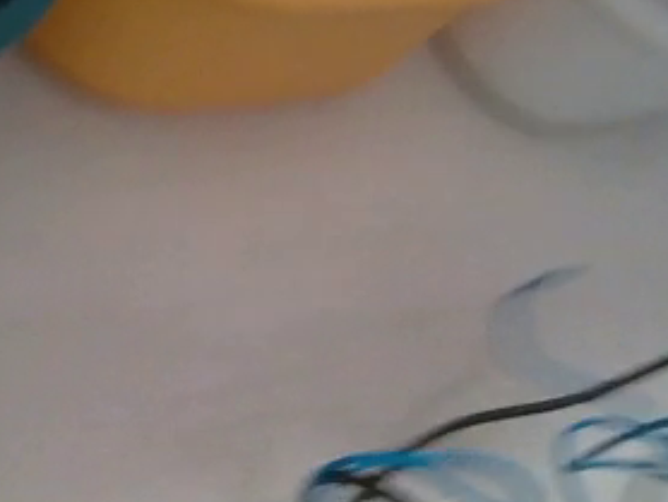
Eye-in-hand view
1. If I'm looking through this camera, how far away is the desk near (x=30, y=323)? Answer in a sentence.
It's about 21.1 cm away.
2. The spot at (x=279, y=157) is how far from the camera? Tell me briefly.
Roughly 28.7 cm from the viewpoint.
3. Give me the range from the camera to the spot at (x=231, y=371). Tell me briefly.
23.8 cm, roughly.
